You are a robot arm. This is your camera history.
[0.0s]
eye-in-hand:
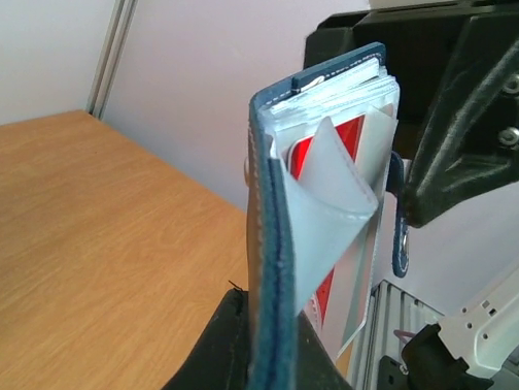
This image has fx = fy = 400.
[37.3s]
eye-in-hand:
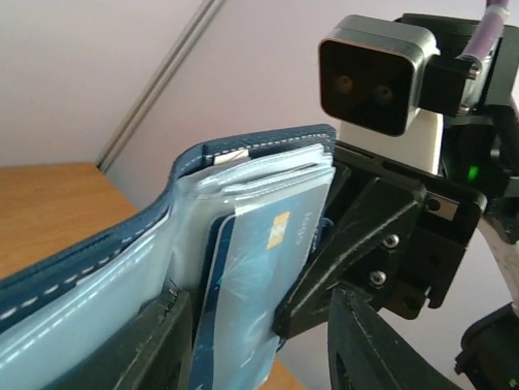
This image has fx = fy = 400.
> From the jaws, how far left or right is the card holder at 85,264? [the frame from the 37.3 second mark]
Left: 1.1 in.
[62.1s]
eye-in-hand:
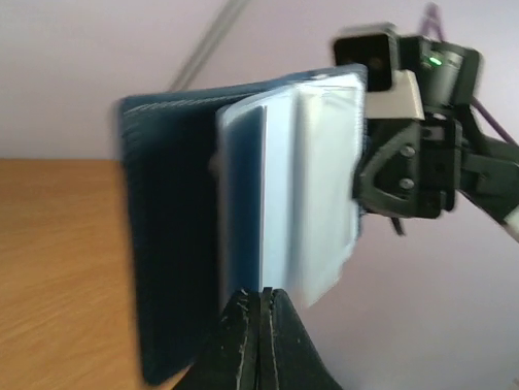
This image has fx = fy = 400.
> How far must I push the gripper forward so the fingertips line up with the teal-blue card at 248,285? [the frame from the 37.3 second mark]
Approx. 0.7 in.
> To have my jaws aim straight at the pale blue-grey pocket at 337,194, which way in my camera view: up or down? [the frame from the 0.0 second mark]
Up.
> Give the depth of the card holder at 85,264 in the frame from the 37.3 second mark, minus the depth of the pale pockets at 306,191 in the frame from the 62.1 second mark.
-4.0 in.
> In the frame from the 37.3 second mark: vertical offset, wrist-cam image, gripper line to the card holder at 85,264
Up: 1.1 in.
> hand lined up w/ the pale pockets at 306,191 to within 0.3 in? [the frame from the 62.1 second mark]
No.
